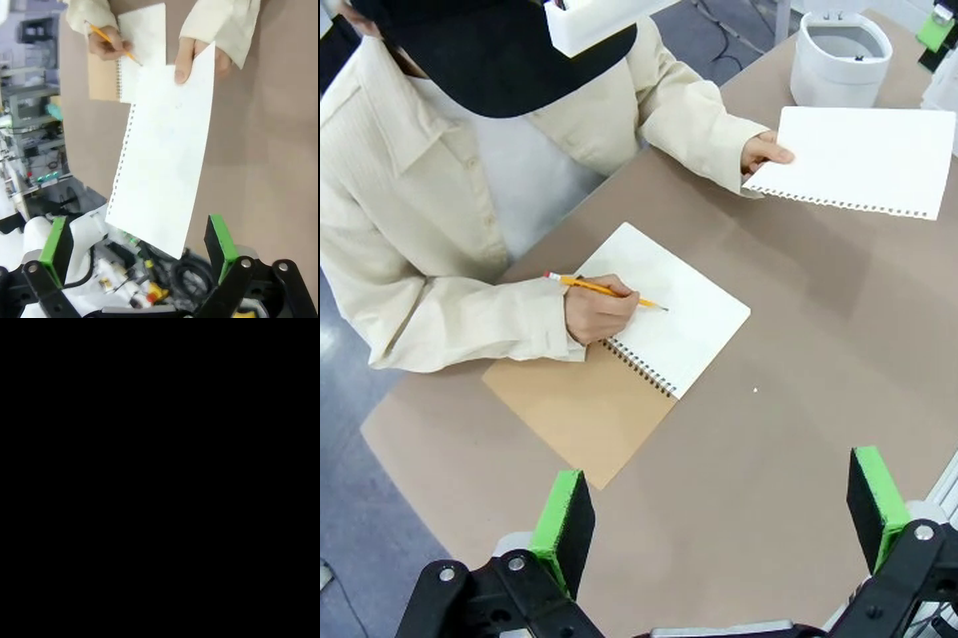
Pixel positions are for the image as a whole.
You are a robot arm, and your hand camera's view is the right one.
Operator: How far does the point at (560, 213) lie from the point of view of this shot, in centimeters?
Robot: 68.0 centimeters
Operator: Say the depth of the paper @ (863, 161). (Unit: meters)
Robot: 0.435 meters
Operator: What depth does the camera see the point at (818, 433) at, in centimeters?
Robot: 52.1 centimeters
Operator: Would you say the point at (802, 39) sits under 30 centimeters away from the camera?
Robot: no
